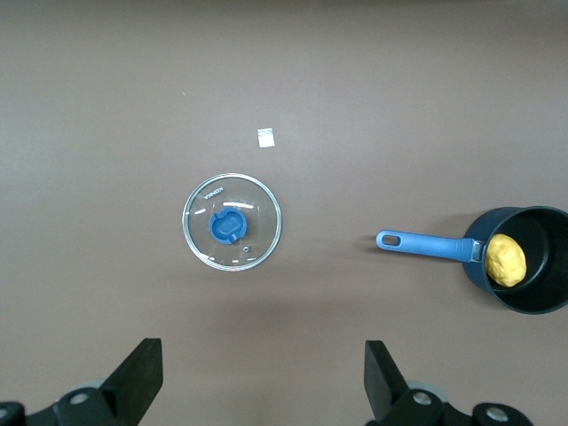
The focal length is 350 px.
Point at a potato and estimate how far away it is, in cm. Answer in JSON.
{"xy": [507, 259], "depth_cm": 55.0}
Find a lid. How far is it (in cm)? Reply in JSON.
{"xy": [257, 208], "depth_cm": 60.2}
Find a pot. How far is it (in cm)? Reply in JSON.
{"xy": [532, 303], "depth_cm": 56.0}
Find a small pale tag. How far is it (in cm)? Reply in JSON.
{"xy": [264, 137], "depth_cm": 59.0}
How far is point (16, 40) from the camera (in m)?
0.578
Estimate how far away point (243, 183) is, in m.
0.598
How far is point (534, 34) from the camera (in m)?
0.572
